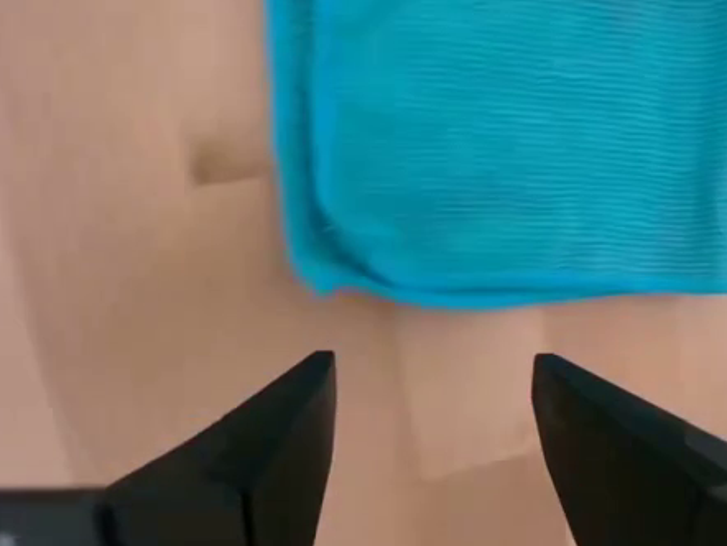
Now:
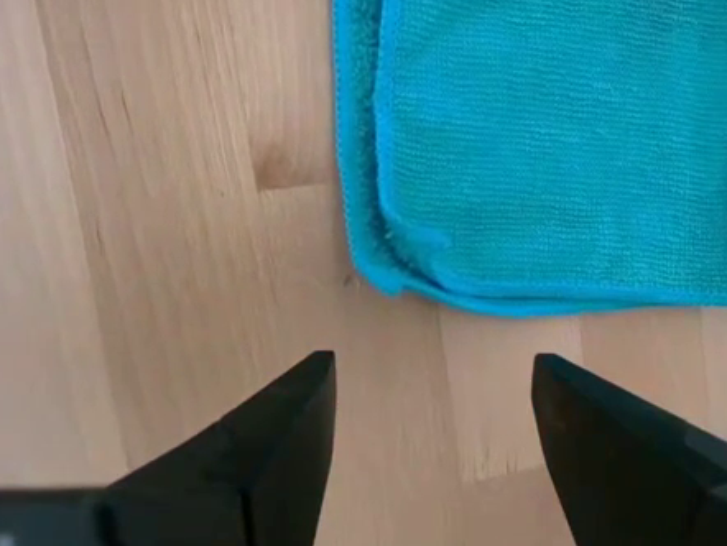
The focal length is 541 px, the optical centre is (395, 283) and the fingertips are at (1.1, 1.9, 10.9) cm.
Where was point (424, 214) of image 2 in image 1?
[369, 206]
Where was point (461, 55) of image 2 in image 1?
[405, 32]
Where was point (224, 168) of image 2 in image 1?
[155, 163]
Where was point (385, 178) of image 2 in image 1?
[324, 168]
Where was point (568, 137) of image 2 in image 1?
[526, 118]
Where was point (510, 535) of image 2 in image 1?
[477, 529]
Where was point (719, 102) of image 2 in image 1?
[689, 77]
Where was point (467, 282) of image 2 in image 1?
[419, 275]
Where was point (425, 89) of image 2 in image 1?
[367, 70]
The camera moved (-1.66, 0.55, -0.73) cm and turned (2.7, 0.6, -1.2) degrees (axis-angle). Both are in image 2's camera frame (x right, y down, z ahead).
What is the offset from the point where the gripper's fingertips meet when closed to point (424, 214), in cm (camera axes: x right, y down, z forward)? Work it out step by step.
In image 1: (369, 206)
Lens distortion: small
With the camera's turn undone = (369, 206) rotated by (-2.7, -0.6, 1.2) degrees = (365, 231)
Disparity in x = 365 - 424 = -59 px
Pixels from centre = 365 - 395 = -30 px
Depth = (focal length * move right - pixels from centre * move ahead) / disparity = (541 * (-1.66) - (-30) * (-0.73)) / (-59) = (-898.06 - 21.9) / (-59) = -919.96 / (-59) = 15.6 cm
Right of the camera = (x - centre x) * depth / focal length = (424 - 395) * 15.6 / 541 = 0.8 cm
Down from the camera = (y - centre y) * depth / focal length = (214 - 283) * 15.6 / 541 = -2.0 cm
Offset = (right, down, depth) - fingertips = (0.8, -2.0, 15.6) - (1.1, 1.9, 10.9) = (-0.3, -3.9, 4.7) cm
If I closed now, would that point be between the fingertips? no
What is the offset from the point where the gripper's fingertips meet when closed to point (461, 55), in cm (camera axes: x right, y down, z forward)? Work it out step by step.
In image 1: (405, 32)
Lens distortion: small
With the camera's turn undone = (405, 32) rotated by (-2.7, -0.6, 1.2) degrees = (404, 63)
Disparity in x = 404 - 461 = -57 px
Pixels from centre = 404 - 395 = 9 px
Depth = (focal length * move right - pixels from centre * move ahead) / disparity = (541 * (-1.66) - 9 * (-0.73)) / (-57) = (-898.06 - (-6.57)) / (-57) = -891.49 / (-57) = 15.6 cm
Right of the camera = (x - centre x) * depth / focal length = (461 - 395) * 15.6 / 541 = 1.9 cm
Down from the camera = (y - centre y) * depth / focal length = (55 - 283) * 15.6 / 541 = -6.6 cm
Offset = (right, down, depth) - fingertips = (1.9, -6.6, 15.6) - (1.1, 1.9, 10.9) = (0.8, -8.5, 4.7) cm
If I closed now, would that point be between the fingertips? no
